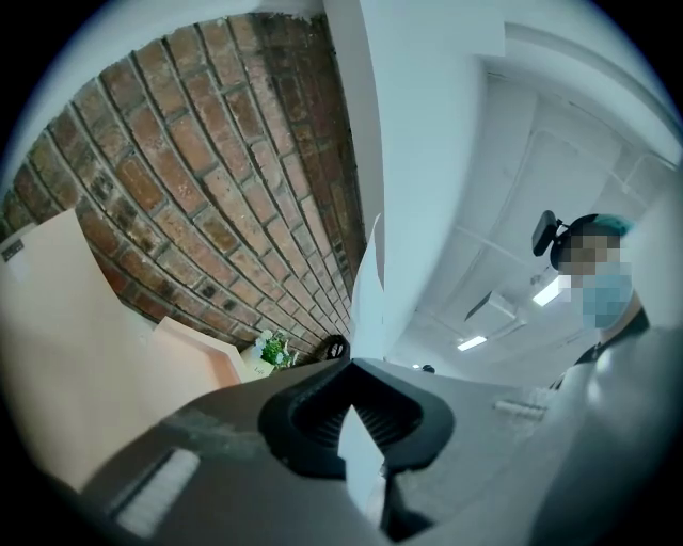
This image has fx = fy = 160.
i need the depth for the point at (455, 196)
113cm
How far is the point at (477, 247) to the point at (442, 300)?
148cm
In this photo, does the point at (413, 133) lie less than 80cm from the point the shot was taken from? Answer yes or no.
yes
